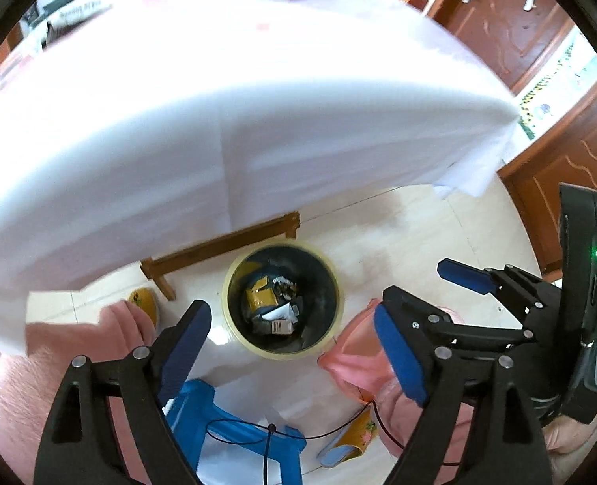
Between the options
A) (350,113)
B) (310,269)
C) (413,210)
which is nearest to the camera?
(350,113)

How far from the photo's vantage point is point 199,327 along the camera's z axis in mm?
97

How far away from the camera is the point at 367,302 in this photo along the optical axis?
0.710m

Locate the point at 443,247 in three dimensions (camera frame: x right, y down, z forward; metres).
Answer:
(0.577, 0.024, 0.842)

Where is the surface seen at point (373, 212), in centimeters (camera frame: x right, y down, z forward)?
(26.2, -10.2, 81.3)

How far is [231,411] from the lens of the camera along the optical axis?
523 millimetres

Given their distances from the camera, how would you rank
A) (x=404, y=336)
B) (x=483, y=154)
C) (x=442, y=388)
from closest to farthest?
(x=442, y=388) → (x=404, y=336) → (x=483, y=154)

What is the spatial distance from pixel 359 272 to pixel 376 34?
0.681 m

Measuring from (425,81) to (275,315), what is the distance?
0.554 metres

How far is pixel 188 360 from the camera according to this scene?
0.082 meters

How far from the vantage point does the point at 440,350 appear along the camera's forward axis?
69 millimetres

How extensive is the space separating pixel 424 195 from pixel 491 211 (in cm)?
54.7

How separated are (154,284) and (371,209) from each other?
0.741 metres

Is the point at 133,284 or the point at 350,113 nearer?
the point at 350,113

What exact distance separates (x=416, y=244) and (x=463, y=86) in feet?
2.540

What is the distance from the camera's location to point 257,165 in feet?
0.357

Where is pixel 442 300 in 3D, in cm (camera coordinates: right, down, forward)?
(53.2, 21.5, 76.4)

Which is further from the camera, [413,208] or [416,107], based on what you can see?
[413,208]

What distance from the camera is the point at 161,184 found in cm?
8.9

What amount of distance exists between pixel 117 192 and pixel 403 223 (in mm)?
878

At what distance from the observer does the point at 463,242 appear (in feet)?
2.885

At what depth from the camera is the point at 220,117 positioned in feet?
0.249

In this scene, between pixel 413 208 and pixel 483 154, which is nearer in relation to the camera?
pixel 483 154
